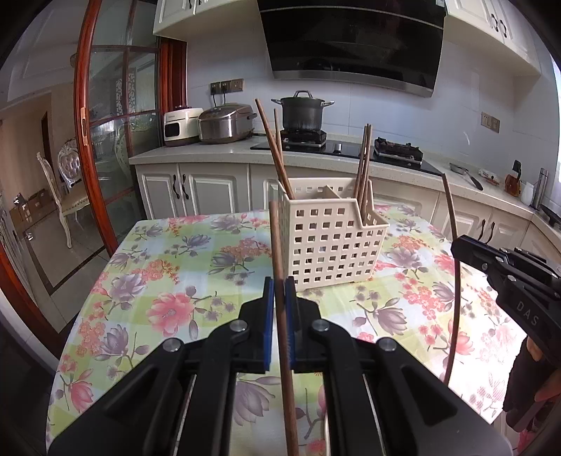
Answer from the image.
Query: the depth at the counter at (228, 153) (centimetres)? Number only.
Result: 80.4
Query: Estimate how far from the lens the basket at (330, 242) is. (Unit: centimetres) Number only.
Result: 27.3
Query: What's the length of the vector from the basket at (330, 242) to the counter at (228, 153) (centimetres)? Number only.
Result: 67.6
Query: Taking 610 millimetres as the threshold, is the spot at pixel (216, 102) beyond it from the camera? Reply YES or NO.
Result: YES
